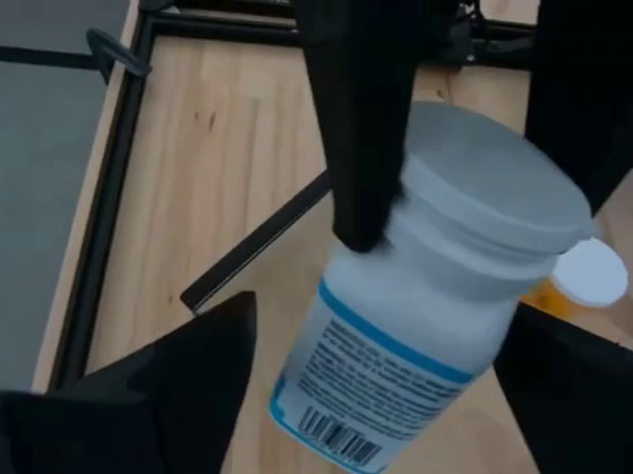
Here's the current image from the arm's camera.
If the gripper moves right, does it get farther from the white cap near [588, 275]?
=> No.
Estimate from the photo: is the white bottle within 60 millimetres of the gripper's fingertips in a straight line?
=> Yes.
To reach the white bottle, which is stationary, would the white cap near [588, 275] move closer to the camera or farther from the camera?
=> closer
